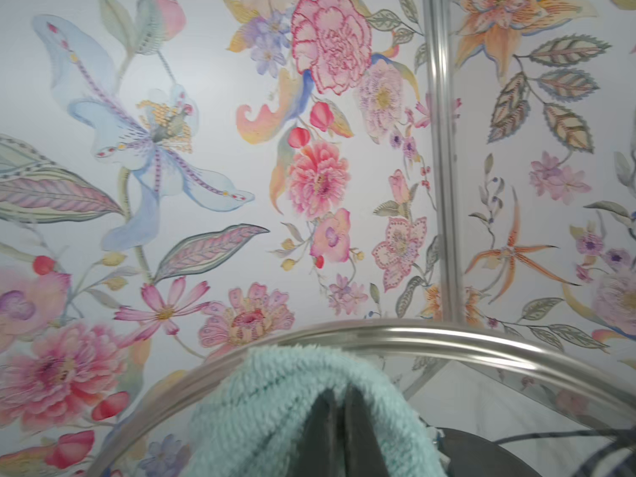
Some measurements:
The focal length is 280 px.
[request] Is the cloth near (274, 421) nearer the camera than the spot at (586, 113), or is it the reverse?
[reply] the cloth near (274, 421)
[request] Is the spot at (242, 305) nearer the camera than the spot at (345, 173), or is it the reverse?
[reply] the spot at (242, 305)
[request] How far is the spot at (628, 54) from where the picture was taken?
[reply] 36.5 centimeters
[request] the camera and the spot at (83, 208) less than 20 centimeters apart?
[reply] no
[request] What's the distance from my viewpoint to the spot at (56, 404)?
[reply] 35.1 centimeters
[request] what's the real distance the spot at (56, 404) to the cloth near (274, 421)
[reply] 41.1 centimeters
